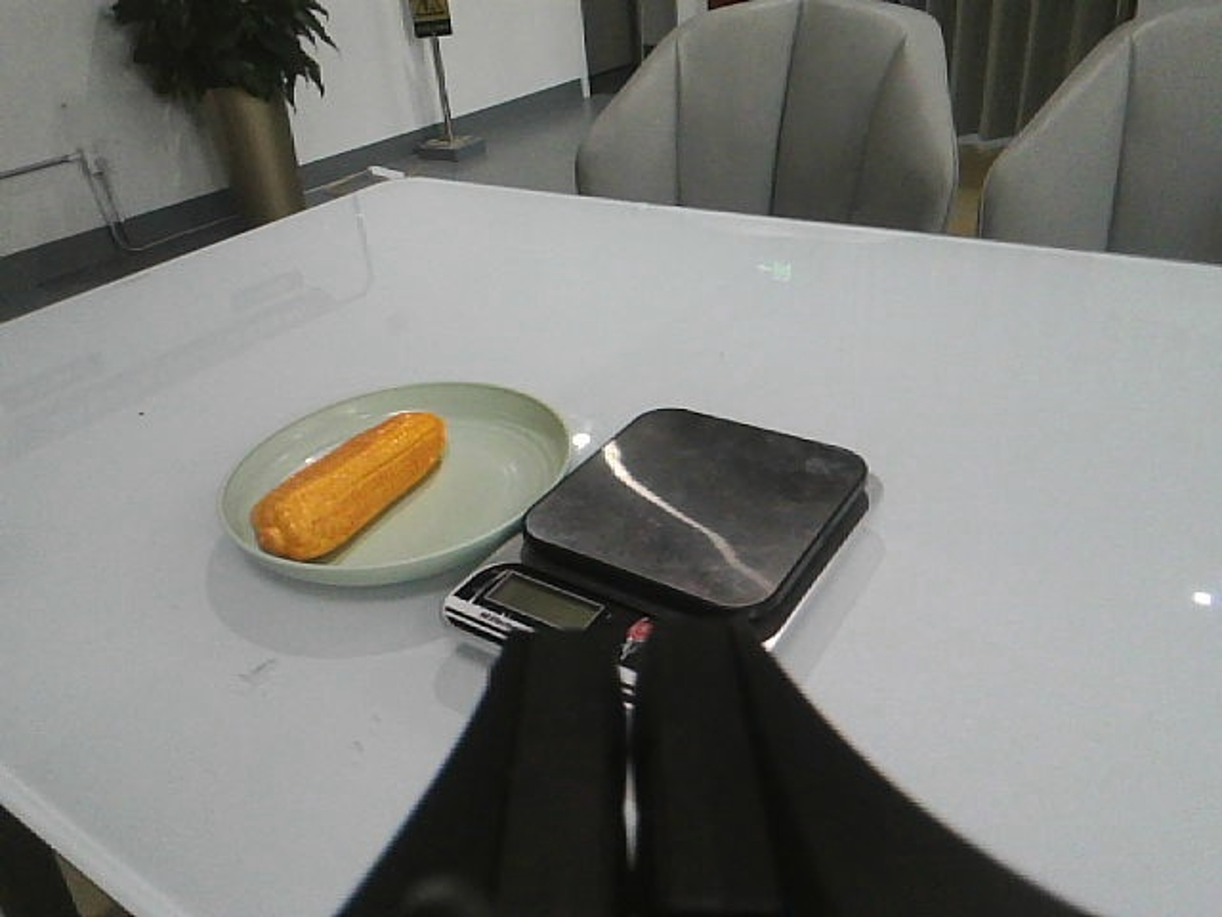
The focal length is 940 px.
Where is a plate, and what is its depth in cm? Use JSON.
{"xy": [506, 440], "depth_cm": 58.8}
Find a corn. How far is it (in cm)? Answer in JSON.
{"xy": [337, 495], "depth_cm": 49.6}
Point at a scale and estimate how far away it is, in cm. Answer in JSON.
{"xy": [711, 516], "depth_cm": 45.1}
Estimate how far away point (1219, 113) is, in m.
0.961
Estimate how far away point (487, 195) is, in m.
1.123
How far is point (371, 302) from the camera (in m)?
0.848
